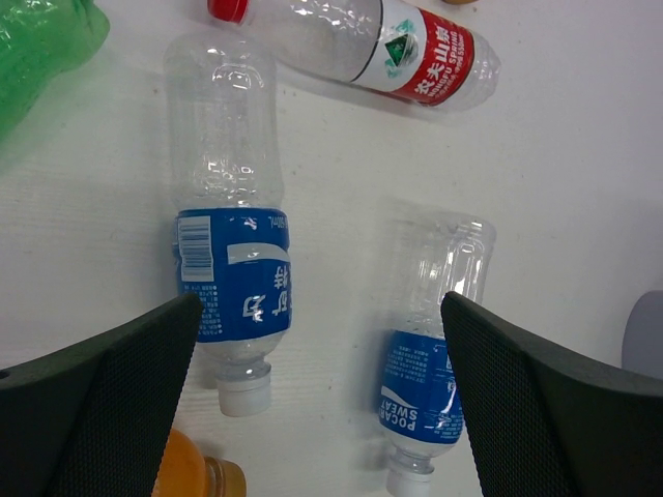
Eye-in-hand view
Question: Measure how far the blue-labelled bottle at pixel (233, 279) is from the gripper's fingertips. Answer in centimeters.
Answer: 7.4

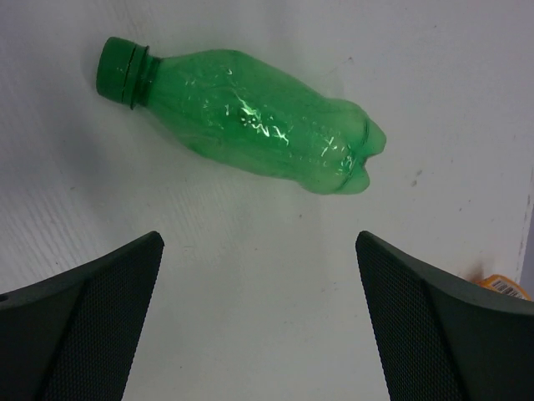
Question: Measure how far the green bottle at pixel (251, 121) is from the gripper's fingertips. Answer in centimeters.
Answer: 6.8

